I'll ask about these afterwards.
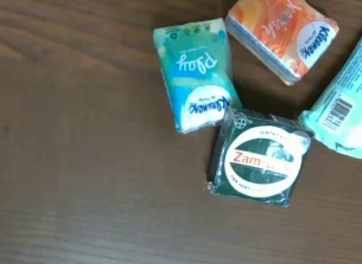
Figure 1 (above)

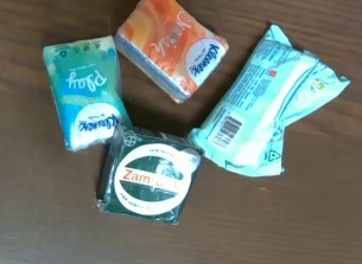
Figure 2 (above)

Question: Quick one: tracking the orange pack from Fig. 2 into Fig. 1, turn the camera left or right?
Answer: right

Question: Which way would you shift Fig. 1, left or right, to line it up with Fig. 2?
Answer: left

